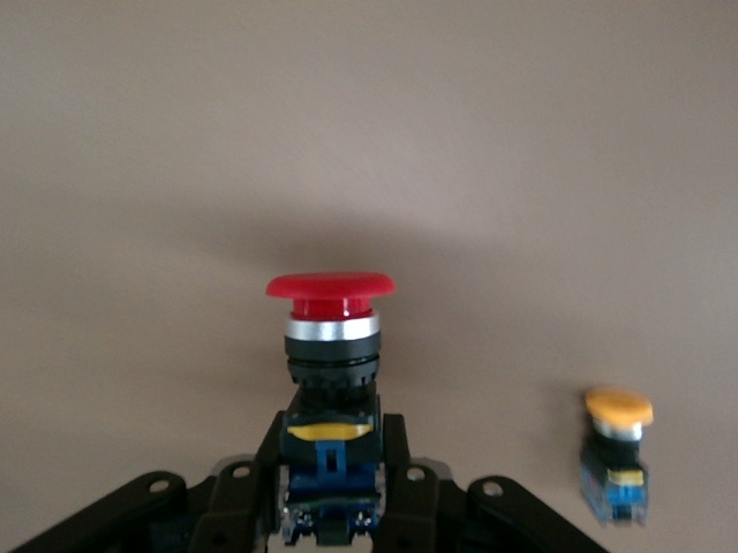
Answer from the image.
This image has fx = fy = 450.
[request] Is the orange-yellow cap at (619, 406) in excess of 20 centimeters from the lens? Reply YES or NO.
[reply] YES.
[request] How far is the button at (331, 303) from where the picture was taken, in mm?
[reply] Approx. 133 millimeters.
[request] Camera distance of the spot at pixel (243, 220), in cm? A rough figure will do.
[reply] Approx. 28 centimeters.
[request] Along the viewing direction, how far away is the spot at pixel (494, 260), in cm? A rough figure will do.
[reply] Approx. 29 centimeters.
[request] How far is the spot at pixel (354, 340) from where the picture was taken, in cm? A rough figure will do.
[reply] Approx. 13 centimeters.
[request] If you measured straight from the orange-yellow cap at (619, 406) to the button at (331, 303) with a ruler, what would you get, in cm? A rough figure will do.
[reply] Approx. 24 centimeters.
